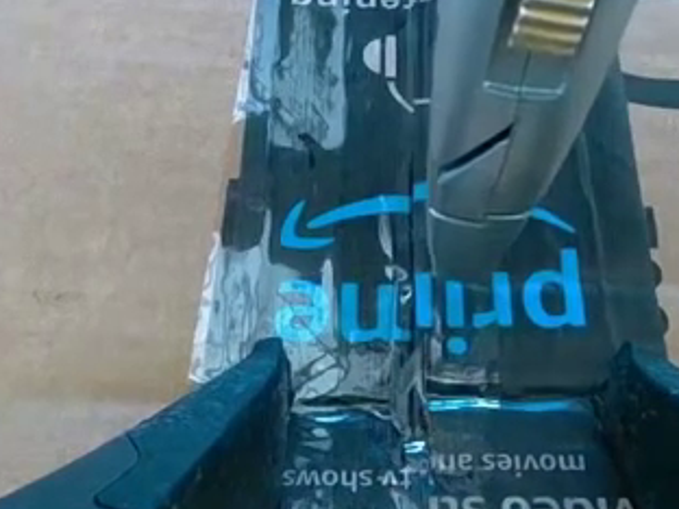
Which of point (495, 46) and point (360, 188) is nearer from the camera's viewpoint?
point (495, 46)

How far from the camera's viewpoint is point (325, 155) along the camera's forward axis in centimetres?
12.7

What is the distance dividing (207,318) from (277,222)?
20 millimetres

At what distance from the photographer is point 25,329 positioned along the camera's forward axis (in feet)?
0.392

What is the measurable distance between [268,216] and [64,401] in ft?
0.146

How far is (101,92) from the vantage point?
139 millimetres

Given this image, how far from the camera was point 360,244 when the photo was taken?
119 mm

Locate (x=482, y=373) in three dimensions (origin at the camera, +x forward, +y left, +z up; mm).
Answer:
(109, -22, -19)

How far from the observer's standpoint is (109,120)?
136mm

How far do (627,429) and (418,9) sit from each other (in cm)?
8.8

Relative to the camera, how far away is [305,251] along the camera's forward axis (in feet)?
0.390

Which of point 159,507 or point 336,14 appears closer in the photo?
point 159,507

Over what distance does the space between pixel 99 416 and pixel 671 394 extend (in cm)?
8.4

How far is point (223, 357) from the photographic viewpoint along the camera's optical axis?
0.113 m

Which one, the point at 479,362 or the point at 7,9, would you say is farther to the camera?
the point at 7,9

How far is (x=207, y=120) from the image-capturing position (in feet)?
0.438

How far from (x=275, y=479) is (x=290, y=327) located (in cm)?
2.5

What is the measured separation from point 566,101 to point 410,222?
1.69 inches

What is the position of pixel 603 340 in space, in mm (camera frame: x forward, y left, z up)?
(111, -43, -14)

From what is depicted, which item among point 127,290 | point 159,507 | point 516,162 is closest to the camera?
point 159,507

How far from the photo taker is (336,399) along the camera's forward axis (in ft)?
0.354

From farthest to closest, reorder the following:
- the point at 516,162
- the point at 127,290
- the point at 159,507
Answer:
the point at 127,290
the point at 516,162
the point at 159,507

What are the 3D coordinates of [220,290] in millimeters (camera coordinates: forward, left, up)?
(118, 20, -6)
